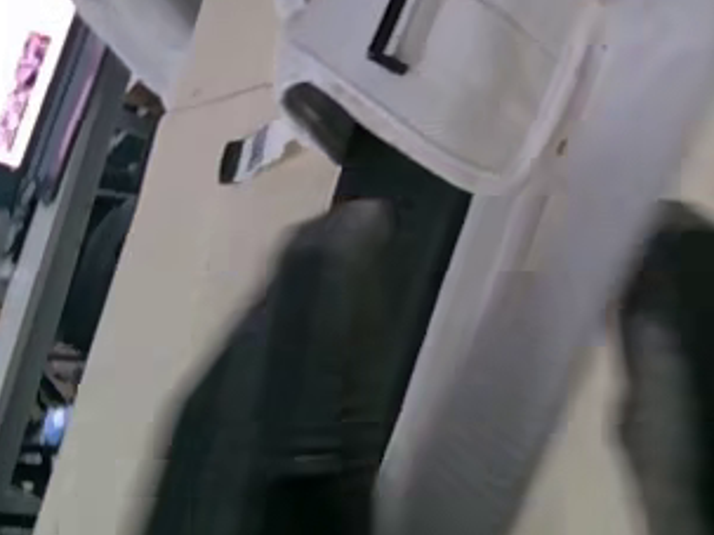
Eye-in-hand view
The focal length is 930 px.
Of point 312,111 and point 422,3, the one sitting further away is point 312,111.
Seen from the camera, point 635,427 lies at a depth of 8.0 centimeters.
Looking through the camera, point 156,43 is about 92.0 centimeters away.
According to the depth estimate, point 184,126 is 66.0 centimeters from the camera.
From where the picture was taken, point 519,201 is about 26.5 centimeters away.
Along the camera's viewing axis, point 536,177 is 26.3 centimeters out.
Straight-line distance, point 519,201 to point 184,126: 43.8 centimeters.
